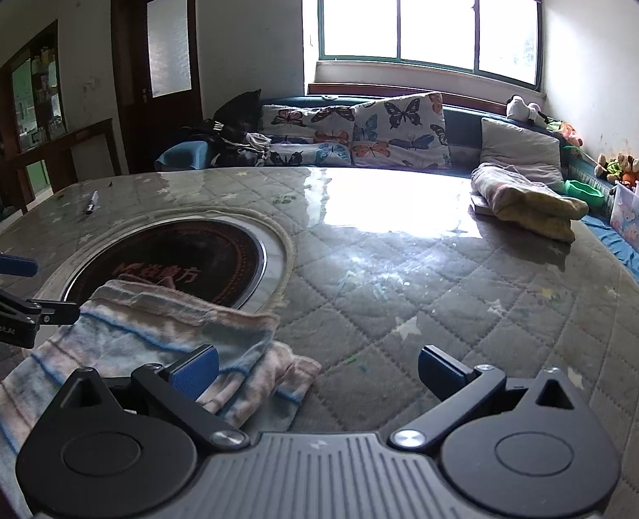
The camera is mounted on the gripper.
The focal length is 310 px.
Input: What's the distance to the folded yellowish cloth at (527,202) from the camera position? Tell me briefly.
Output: 13.1 in or so.
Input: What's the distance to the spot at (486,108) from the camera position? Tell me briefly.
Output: 73.3 in or so.
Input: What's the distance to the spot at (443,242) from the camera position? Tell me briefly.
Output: 12.6 in or so.
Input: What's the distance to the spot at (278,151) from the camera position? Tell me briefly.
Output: 64.9 in or so.
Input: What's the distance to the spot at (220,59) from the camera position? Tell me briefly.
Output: 70.0 in or so.
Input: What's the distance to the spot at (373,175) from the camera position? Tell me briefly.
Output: 20.0 in or so.
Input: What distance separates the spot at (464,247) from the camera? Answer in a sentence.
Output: That's 12.3 in.
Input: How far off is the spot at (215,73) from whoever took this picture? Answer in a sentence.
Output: The depth is 72.4 in.
